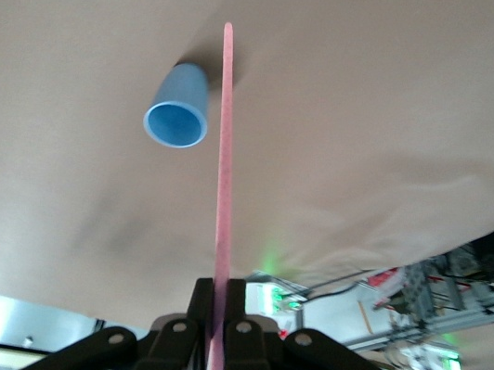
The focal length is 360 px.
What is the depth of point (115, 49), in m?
0.504
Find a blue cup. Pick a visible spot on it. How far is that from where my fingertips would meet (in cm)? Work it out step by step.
Where the fingertips would meet: at (222, 300), depth ≈ 16.4 cm
Blue cup: at (175, 120), depth ≈ 51.8 cm
Ahead = object depth − fingertip depth = 51.8 − 16.4 = 35.4 cm
Right of the fingertips ≈ -9.2 cm
Down from the fingertips ≈ -13.2 cm
Total distance = √(ahead² + right² + down²) = √(35.4² + (-9.2)² + (-13.2)²) = 38.9 cm
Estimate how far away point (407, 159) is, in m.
0.652
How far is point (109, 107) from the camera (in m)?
0.586
